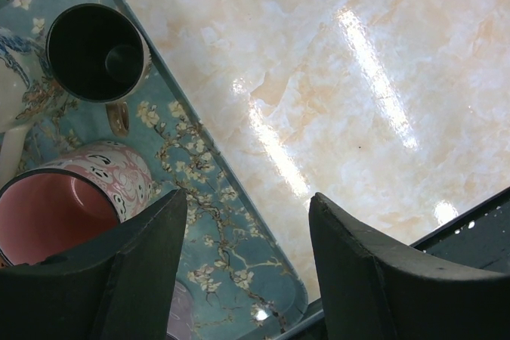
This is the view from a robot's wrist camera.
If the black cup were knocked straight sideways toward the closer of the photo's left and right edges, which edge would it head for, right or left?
left

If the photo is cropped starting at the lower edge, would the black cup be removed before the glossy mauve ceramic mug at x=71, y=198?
no

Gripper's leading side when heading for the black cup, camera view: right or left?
left

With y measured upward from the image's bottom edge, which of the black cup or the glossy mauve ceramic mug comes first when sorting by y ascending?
the glossy mauve ceramic mug

